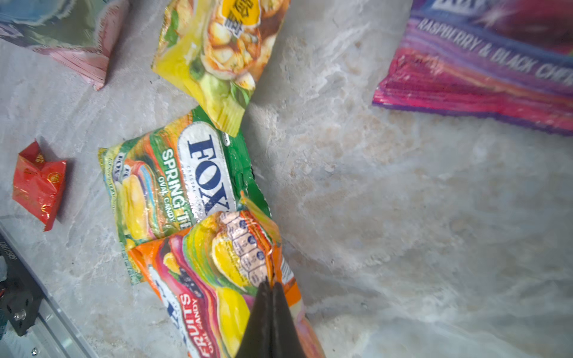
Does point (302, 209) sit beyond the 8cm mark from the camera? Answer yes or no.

yes

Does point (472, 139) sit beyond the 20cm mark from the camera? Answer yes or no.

no

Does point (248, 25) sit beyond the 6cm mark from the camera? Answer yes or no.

yes

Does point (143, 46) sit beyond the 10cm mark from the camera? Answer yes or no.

yes

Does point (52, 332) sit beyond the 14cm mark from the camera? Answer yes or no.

yes

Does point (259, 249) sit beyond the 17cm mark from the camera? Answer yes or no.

no

